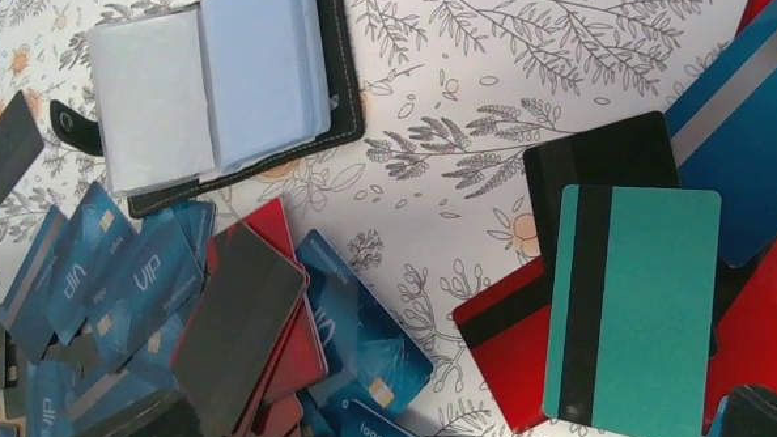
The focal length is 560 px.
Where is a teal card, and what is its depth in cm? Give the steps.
Position in the image: (637, 233)
Opposite edges: (621, 433), (642, 189)
Span in pixels = sqrt((642 - 621)^2 + (433 - 189)^2) = 245 px
True span ≈ 8.4 cm
Distance from the camera = focal length * true span / span in pixels = 560 * 8.4 / 245 = 19.2 cm
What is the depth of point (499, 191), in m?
0.223
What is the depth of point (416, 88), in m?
0.242
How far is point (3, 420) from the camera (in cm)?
35.6
